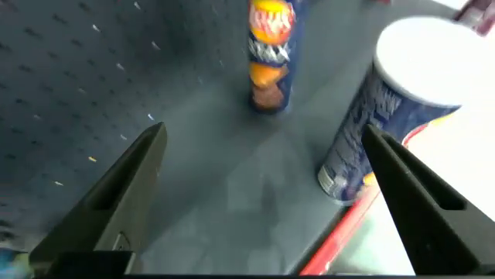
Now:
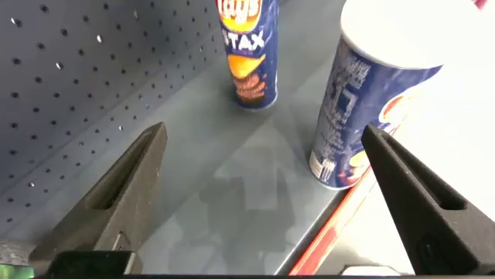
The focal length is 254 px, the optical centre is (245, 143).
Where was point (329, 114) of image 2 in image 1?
[349, 136]
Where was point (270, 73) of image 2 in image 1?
[288, 83]
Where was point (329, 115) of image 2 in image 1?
[350, 136]
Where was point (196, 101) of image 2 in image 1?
[210, 104]
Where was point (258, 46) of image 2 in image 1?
[283, 58]
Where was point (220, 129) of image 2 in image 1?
[232, 134]
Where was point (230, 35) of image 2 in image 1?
[255, 44]
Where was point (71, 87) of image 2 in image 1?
[92, 82]
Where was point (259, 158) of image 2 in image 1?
[269, 166]
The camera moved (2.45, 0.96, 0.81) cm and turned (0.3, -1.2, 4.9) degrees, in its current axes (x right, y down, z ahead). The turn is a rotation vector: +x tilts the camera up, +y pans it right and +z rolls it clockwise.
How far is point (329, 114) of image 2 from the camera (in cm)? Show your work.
Same point in image 1: (349, 136)
Lens distortion: small
Without the rotation = (349, 136) rotated by (-0.3, 1.2, -4.9) degrees = (354, 128)
Shift in x = 354 - 329 = 25 px
Pixels from centre = 354 - 245 = 109 px
Depth = (focal length × move right - pixels from centre × move ahead) / shift = (254 × 2.45 - 109 × 0.81) / 25 = (622.3 - 88.29) / 25 = 534.01 / 25 = 21.4 cm
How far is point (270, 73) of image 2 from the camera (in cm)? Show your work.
Same point in image 1: (288, 83)
Lens distortion: small
Without the rotation = (288, 83) rotated by (-0.3, 1.2, -4.9) degrees = (288, 81)
Shift in x = 288 - 270 = 18 px
Pixels from centre = 288 - 245 = 43 px
Depth = (focal length × move right - pixels from centre × move ahead) / shift = (254 × 2.45 - 43 × 0.81) / 18 = (622.3 - 34.83) / 18 = 587.47 / 18 = 32.6 cm
